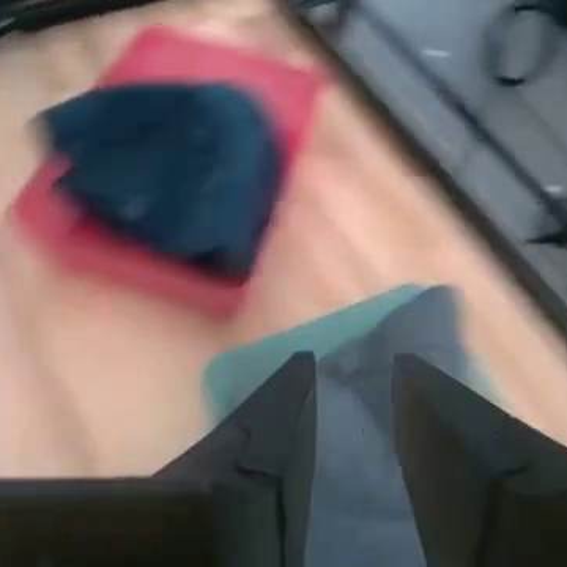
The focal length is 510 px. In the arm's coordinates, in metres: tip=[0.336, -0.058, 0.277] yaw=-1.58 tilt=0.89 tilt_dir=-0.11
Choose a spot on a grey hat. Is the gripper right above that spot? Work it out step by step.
Grey hat: pixel (416, 331)
Where the gripper would land: (277, 515)
Offset right in the picture: about 0.088 m
Offset up in the picture: about 0.111 m
Picture right, in the arm's axes = (cos(yaw), sin(yaw)) = (cos(-1.58), sin(-1.58)) = (-0.009, -1.000)
Picture up, in the arm's axes = (-sin(yaw), cos(yaw)) = (1.000, -0.009)
Move = offset right * picture right + offset up * picture up = 0.088 * (-0.009, -1.000) + 0.111 * (1.000, -0.009) = (0.110, -0.089) m
New position = tip + move = (0.336, -0.058) + (0.110, -0.089) = (0.446, -0.147) m
Length of the move = sqrt(0.110^2 + (-0.089)^2) = 0.141 m
Lined up (within 0.02 m)? 0.141 >= 0.02, so no
